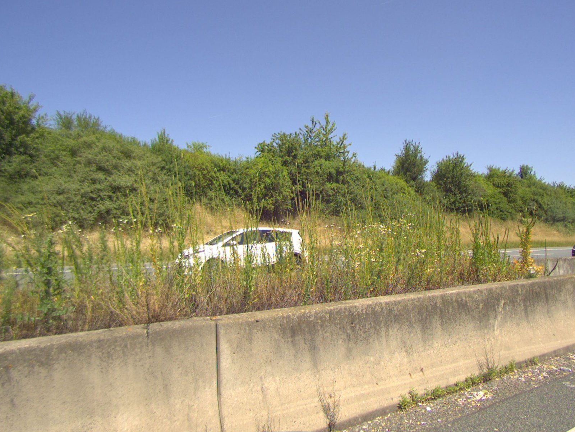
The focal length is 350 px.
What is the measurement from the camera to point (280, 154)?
31.3 metres

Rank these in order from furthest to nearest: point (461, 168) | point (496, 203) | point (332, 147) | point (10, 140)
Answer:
point (496, 203) > point (461, 168) > point (332, 147) > point (10, 140)

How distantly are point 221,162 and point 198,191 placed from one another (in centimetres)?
300

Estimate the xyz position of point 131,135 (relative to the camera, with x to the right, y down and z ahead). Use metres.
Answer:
(-12.85, -6.40, 29.68)

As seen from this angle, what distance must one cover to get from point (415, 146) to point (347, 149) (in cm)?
947

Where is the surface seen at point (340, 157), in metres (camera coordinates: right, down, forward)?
(5.16, -5.34, 33.85)

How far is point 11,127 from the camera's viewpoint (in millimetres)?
23051

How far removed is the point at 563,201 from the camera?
5289 centimetres

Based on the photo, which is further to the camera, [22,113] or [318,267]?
[22,113]

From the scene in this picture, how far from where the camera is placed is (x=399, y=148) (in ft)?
133

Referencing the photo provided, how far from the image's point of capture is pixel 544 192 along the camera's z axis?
5306 centimetres

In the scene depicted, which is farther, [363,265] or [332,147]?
[332,147]

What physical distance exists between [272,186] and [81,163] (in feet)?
43.6

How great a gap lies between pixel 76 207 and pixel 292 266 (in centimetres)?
2138

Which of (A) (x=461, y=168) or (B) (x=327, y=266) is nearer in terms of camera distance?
(B) (x=327, y=266)

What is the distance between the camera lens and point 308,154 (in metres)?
31.3

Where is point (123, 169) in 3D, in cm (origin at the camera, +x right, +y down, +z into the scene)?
(-1136, -312, 2488)

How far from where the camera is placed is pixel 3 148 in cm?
2218

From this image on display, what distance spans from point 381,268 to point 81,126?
27233 millimetres

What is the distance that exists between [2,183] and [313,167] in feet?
74.2

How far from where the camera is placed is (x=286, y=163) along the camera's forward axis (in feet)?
101

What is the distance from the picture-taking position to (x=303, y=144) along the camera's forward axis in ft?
111

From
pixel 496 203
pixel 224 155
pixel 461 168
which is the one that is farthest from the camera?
pixel 496 203
